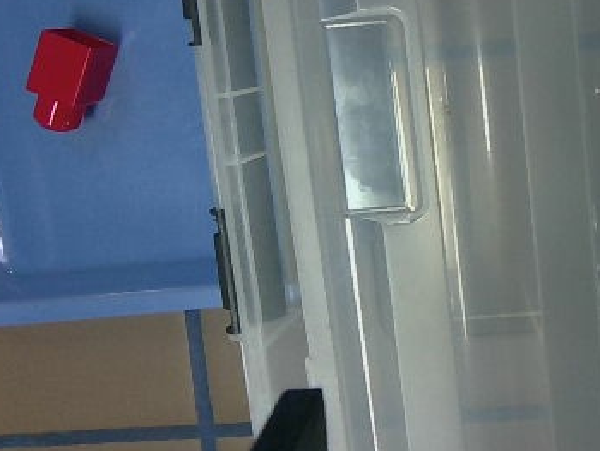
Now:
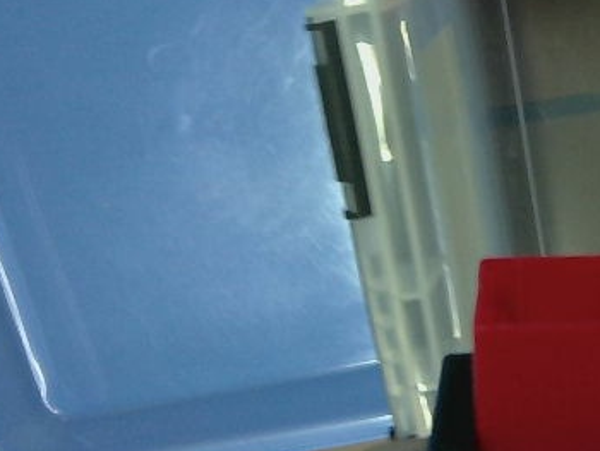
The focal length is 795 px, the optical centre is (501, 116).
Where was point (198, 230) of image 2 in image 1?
[131, 125]
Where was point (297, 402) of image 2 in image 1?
[193, 272]
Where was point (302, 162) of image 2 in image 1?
hidden
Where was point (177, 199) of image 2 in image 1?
[118, 99]
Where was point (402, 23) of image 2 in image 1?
out of view
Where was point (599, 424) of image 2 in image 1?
on the gripper
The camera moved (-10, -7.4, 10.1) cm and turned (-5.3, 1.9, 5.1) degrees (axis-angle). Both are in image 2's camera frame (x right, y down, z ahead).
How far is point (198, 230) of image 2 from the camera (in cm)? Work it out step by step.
Same point in image 1: (131, 125)
Lens distortion: small
Without the rotation = (131, 125) rotated by (5.3, -1.9, -5.1) degrees = (97, 86)
Shift in y = 86 - 230 = -144 px
Pixels from centre = 86 - 116 = -30 px
Depth = (focal length * move down - pixels from centre * move ahead) / shift = (795 * (-7.4) - (-30) * 10.1) / (-144) = (-5883 - (-303)) / (-144) = -5580 / (-144) = 38.8 cm
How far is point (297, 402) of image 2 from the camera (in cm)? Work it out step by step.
Same point in image 1: (193, 272)
Lens distortion: small
Without the rotation = (193, 272) rotated by (5.3, -1.9, -5.1) degrees = (179, 226)
Shift in y = 226 - 402 = -176 px
Pixels from centre = 226 - 116 = 110 px
Depth = (focal length * move down - pixels from centre * move ahead) / shift = (795 * (-7.4) - 110 * 10.1) / (-176) = (-5883 - 1111) / (-176) = -6994 / (-176) = 39.7 cm
